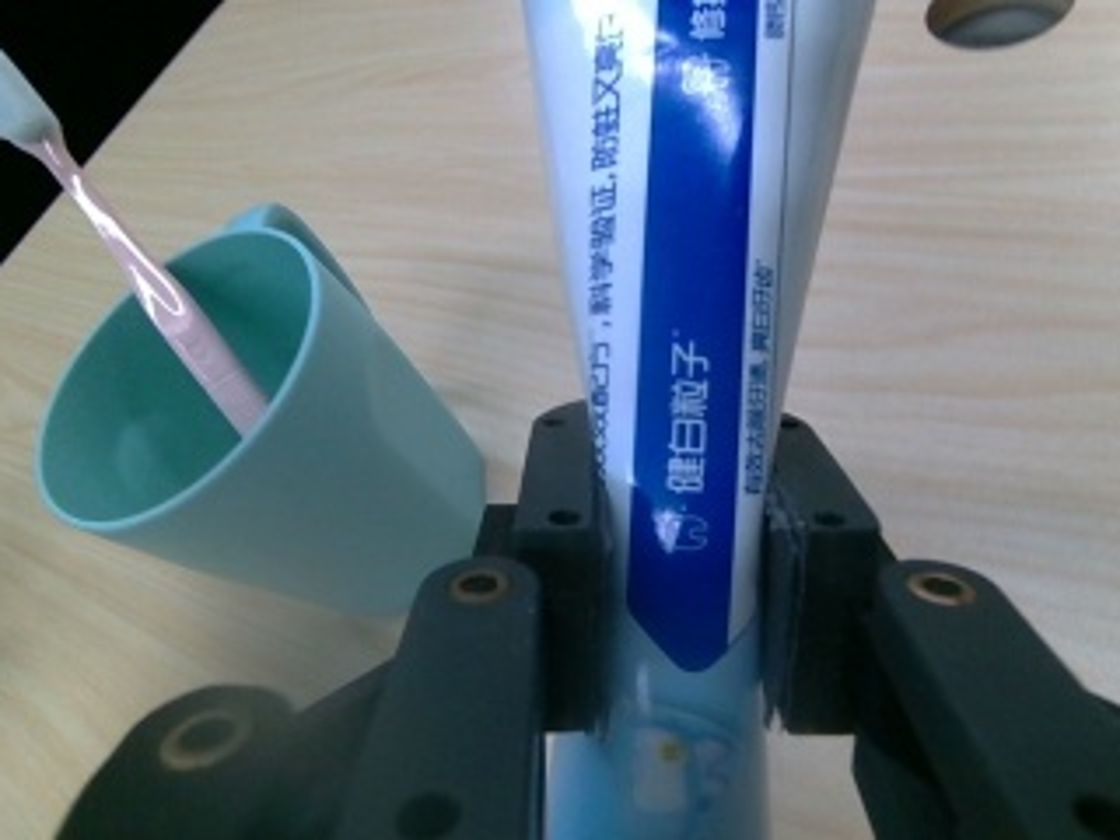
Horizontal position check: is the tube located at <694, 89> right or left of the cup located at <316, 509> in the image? right
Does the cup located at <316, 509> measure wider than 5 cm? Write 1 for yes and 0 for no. 1
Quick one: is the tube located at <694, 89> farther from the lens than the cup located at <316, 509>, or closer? closer
